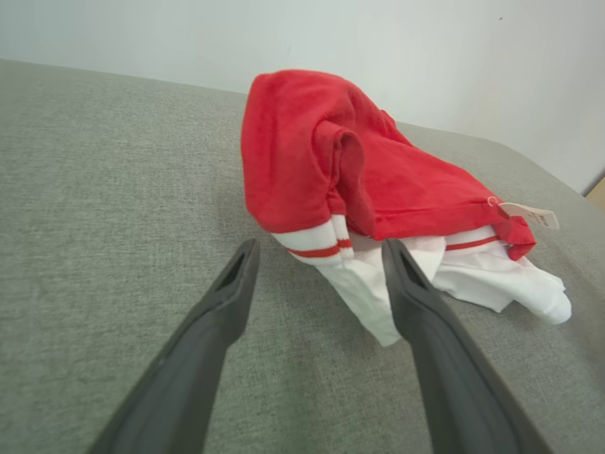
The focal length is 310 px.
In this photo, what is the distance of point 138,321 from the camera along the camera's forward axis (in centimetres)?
12.5

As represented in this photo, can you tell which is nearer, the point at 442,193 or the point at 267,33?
the point at 442,193

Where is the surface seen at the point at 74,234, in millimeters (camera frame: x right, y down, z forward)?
(-104, 3, 141)

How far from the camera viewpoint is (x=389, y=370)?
0.143 m

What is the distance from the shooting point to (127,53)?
42.3 centimetres

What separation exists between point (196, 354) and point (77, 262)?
9.8cm

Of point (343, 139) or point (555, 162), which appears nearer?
point (343, 139)

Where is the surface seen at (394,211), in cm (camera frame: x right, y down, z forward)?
(4.9, -0.8, 16.4)

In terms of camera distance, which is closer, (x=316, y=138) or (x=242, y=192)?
(x=316, y=138)

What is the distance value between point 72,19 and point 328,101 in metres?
0.454

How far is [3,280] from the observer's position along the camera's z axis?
0.389ft

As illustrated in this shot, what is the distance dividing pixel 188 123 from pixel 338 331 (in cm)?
19.3

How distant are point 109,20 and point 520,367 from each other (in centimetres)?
56.1

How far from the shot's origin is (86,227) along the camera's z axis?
0.145m

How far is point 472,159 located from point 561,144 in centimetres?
74.6

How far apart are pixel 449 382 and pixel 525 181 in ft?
1.508

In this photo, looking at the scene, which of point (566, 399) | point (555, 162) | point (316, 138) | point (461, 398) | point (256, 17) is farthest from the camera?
point (555, 162)

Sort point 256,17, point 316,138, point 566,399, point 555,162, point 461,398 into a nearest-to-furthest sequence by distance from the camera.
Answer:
1. point 461,398
2. point 316,138
3. point 566,399
4. point 256,17
5. point 555,162

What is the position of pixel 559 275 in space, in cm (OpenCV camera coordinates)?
(21.8, 4.2, 24.8)

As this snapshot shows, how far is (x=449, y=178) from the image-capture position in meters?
0.192

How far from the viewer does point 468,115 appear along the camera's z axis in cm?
69.5

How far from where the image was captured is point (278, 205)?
122 millimetres

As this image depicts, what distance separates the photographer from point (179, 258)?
0.149m
